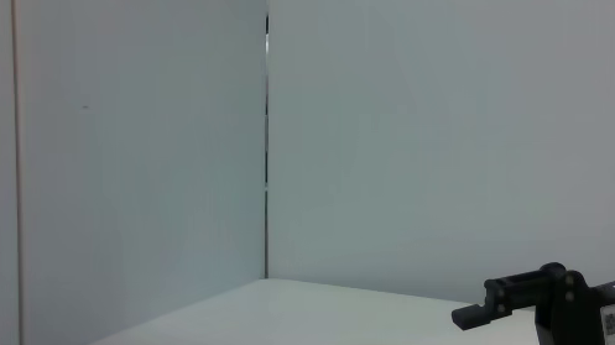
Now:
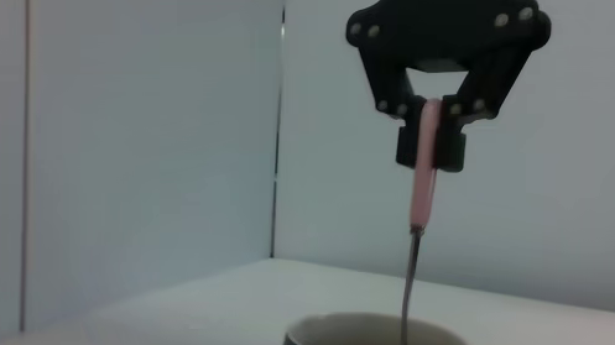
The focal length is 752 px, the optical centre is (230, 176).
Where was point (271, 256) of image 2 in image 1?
[265, 276]
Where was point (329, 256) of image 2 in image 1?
[323, 274]
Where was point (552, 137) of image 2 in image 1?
[538, 149]
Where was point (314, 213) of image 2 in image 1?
[306, 231]
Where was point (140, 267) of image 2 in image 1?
[136, 296]
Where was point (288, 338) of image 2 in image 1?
out of view
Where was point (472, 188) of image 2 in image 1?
[461, 201]
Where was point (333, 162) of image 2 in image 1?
[323, 180]
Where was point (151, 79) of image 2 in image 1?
[140, 108]
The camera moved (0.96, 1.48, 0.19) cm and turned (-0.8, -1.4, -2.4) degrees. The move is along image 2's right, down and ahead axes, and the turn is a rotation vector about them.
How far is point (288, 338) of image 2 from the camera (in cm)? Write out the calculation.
Match in image 1: out of view, so can't triangulate
Depth: about 32.3 cm
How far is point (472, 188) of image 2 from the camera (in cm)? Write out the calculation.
Match in image 1: (461, 201)
Lens distortion: small
With the camera's turn undone = (461, 201) rotated by (0.8, 1.4, 2.4) degrees = (480, 201)
Shift in y = 201 - 188 = 13 px
Pixels from centre = 201 - 176 = 25 px
Depth = (focal length * move down - pixels from centre * move ahead) / shift = (752 * 1.48 - 25 * 0.19) / 13 = (1112.96 - 4.75) / 13 = 1108.21 / 13 = 85.2 cm
